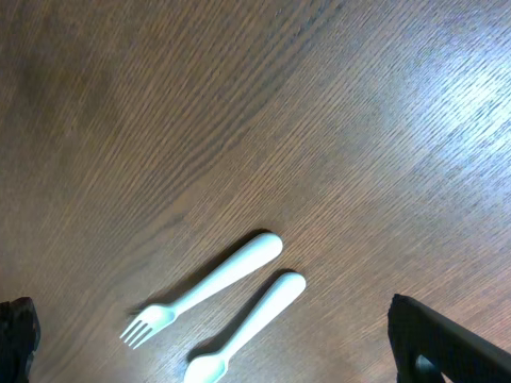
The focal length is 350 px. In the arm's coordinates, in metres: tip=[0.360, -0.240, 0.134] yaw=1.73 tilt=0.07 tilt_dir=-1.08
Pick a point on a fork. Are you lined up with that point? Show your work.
Fork: at (261, 250)
Where the gripper would land: (219, 149)
Offset right in the image ≈ 0.032 m
Offset up in the image ≈ -0.073 m
Image right, in the arm's axes = (cos(yaw), sin(yaw)) = (cos(1.73), sin(1.73)) = (-0.159, 0.987)
Image up, in the arm's axes = (-sin(yaw), cos(yaw)) = (-0.987, -0.159)
Move = offset right × image right + offset up × image up = 0.032 × (-0.159, 0.987) + (-0.073) × (-0.987, -0.159) = (0.067, 0.043) m
Goal = tip + move = (0.360, -0.240) + (0.067, 0.043) = (0.427, -0.197) m
Length of the move = √(0.067² + 0.043²) = 0.080 m
Lined up (within 0.02 m)? 0.080 ≥ 0.02, so no
